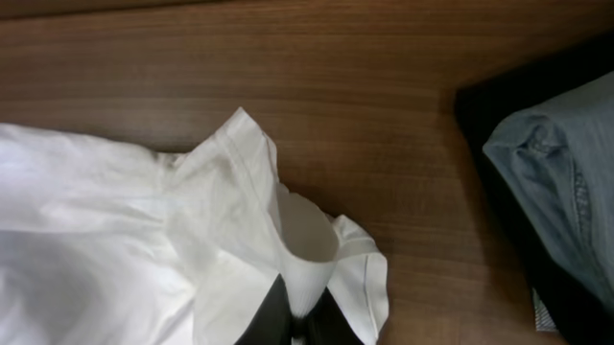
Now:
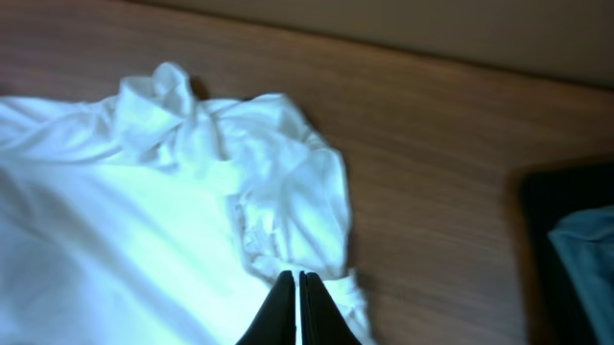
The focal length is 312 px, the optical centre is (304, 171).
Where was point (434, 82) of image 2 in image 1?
[349, 20]
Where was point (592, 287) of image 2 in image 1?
[530, 194]
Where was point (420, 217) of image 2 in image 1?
[358, 161]
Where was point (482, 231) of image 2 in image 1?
[424, 162]
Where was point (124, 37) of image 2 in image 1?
[51, 53]
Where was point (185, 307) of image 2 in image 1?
[158, 291]
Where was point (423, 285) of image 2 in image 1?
[373, 228]
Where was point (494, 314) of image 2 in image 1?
[450, 244]
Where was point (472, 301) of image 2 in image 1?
[425, 235]
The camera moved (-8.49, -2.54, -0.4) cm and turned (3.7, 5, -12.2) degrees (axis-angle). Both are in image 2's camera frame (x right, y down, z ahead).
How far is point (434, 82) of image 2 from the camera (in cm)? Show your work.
Match in image 1: (349, 20)
Lens distortion: small
Corrected for the turn = (349, 20) rotated by (-3.7, -5, 12.2) degrees = (348, 55)
Shift in x = 348 - 434 = -86 px
Pixels from centre = 348 - 304 = 44 px
Depth = (focal length * move right - pixels from centre * move ahead) / shift = (312 * (-8.49) - 44 * (-0.4)) / (-86) = (-2648.88 - (-17.6)) / (-86) = -2631.28 / (-86) = 30.6 cm
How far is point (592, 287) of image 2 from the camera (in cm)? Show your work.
Match in image 1: (530, 194)
Lens distortion: small
Corrected for the turn = (530, 194) rotated by (-3.7, -5, 12.2) degrees = (482, 255)
Shift in x = 482 - 592 = -110 px
Pixels from centre = 482 - 304 = 178 px
Depth = (focal length * move right - pixels from centre * move ahead) / shift = (312 * (-8.49) - 178 * (-0.4)) / (-110) = (-2648.88 - (-71.2)) / (-110) = -2577.68 / (-110) = 23.4 cm
